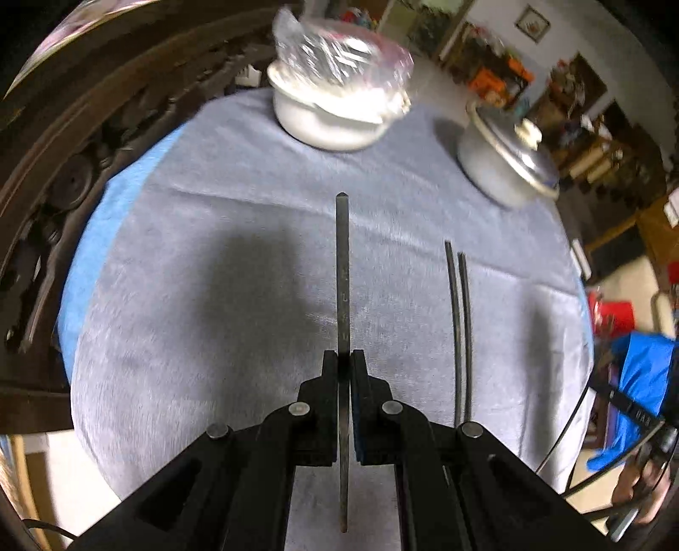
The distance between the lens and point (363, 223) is 10.1 in.
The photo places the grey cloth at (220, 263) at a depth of 7.9 in.
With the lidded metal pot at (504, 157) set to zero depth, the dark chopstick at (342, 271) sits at -6.5 in.
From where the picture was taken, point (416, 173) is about 12.3 in away.
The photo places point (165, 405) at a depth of 5.9 in.
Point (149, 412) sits 5.6 in from the camera.
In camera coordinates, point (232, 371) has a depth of 6.9 in.
